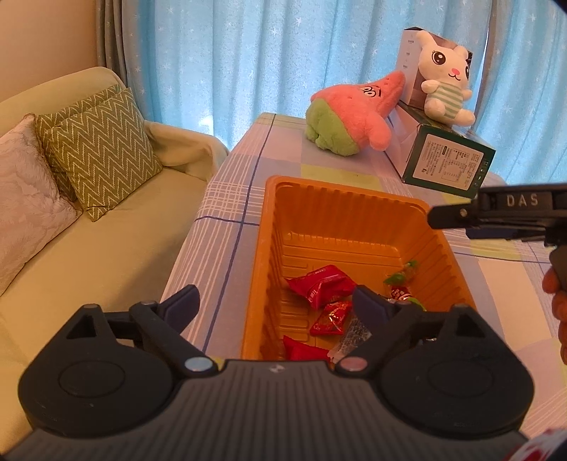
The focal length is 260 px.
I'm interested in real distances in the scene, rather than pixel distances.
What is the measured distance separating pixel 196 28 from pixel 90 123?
0.535m

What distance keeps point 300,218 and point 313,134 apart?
286mm

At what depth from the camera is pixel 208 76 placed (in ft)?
3.023

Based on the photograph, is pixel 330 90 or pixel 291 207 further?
pixel 330 90

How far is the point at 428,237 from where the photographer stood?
28.4 centimetres

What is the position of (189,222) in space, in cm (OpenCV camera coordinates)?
(-28.0, -0.5, 82.2)

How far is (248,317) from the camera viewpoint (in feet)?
0.575

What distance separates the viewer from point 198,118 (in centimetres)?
107.1

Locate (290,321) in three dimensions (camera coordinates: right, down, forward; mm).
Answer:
(13, 94, 245)

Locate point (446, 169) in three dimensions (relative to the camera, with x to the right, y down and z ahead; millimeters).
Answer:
(338, -108, 443)

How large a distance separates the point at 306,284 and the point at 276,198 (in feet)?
0.335

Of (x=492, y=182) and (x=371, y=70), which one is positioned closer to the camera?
(x=492, y=182)

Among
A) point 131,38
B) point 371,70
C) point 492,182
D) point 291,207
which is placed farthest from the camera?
point 131,38

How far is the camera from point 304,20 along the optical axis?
62.1 centimetres

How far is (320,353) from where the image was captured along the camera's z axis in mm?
207

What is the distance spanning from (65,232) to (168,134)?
54.6 cm

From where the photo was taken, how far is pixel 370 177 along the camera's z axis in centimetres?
46.7

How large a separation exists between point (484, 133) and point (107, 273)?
4.131 feet

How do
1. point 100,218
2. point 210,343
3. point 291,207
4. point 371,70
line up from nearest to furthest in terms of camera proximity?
point 210,343 < point 291,207 < point 371,70 < point 100,218

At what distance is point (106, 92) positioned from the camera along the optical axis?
783 mm

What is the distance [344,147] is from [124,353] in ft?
1.661

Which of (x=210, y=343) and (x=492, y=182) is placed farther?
(x=492, y=182)

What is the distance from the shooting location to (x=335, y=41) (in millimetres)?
671
